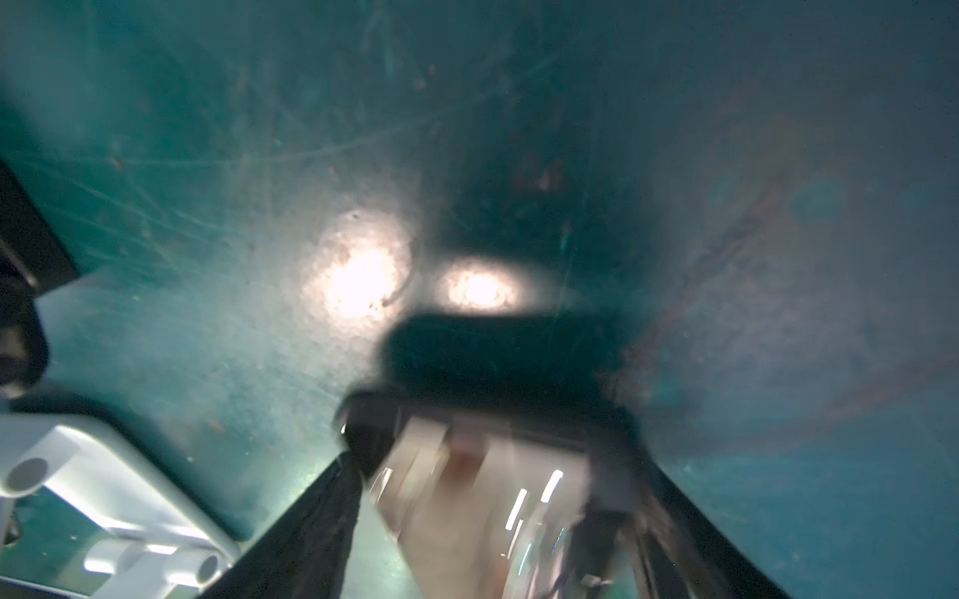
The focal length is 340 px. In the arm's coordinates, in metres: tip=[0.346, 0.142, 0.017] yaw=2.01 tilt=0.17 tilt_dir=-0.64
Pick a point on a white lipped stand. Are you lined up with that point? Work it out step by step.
White lipped stand: pixel (168, 547)
Where the gripper would land: (478, 467)
Offset right in the image ≈ -0.158 m
Offset up in the image ≈ -0.105 m
Image right, in the arm's axes = (cos(yaw), sin(yaw)) = (cos(2.01), sin(2.01)) = (-0.425, 0.905)
Image up, in the arm's axes = (-sin(yaw), cos(yaw)) = (-0.905, -0.425)
Move = offset right · image right + offset up · image up = -0.158 · (-0.425, 0.905) + (-0.105) · (-0.905, -0.425) = (0.162, -0.098) m
Target = tip + move = (0.346, 0.142) + (0.162, -0.098) = (0.508, 0.044) m
Distance to move = √(0.162² + (-0.098)²) = 0.189 m
Lined up (within 0.02 m)? 0.189 ≥ 0.02, so no
